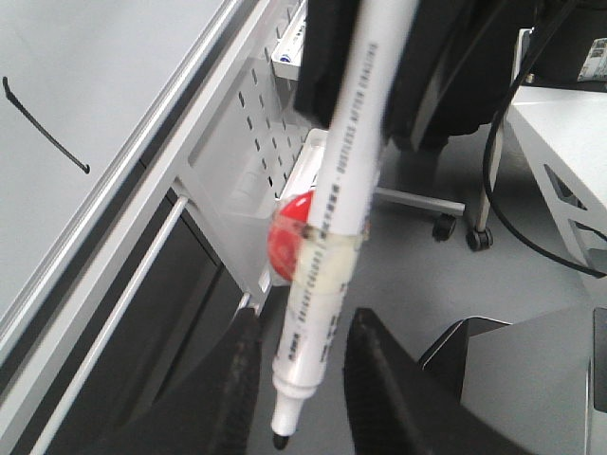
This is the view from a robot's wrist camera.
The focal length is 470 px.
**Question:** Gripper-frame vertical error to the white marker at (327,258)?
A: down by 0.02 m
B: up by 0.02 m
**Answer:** B: up by 0.02 m

